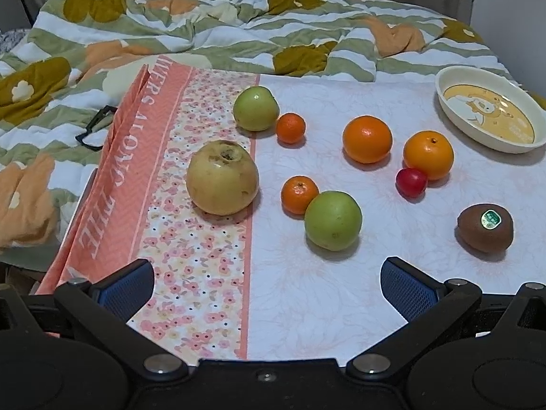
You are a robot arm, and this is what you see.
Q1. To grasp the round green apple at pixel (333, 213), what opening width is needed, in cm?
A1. I'd say 5.0 cm.

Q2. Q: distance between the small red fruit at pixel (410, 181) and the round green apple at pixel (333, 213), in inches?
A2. It comes to 4.4 in.

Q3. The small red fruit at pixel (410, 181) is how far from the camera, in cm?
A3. I'd say 35.0 cm.

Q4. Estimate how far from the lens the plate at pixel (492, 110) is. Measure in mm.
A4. Estimated at 468 mm.

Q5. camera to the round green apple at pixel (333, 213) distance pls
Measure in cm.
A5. The depth is 29.4 cm.

